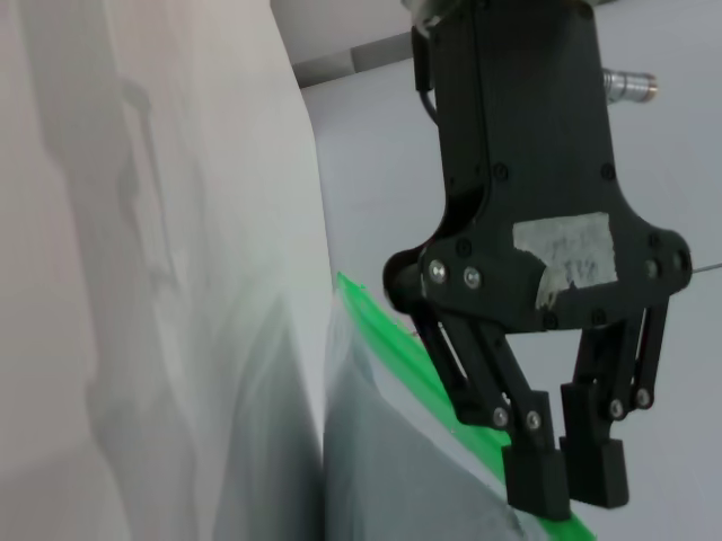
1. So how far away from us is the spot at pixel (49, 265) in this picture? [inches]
The depth is 7.2 in.
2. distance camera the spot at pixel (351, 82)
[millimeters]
It's 846 mm away.
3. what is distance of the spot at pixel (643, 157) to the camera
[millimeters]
The camera is 717 mm from the spot at pixel (643, 157).
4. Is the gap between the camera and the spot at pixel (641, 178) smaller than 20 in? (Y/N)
N
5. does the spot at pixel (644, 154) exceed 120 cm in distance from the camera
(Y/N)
N
